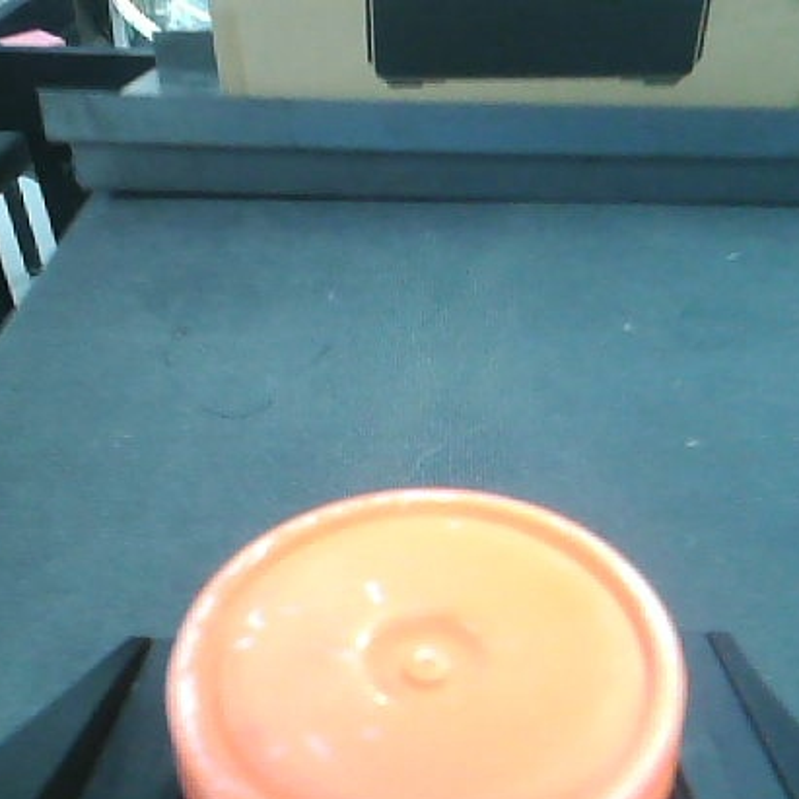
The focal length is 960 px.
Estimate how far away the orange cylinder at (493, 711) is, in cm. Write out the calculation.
Real size ≈ 4.6 cm
Endpoints: (168, 711), (683, 711)
Size in the image = 683 − 168 = 515 px
Depth = focal length × real size / size in the image = 960 × 4.6 / 515 = 8.6 cm
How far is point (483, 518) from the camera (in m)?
0.106
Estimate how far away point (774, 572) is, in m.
0.454
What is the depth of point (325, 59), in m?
0.677
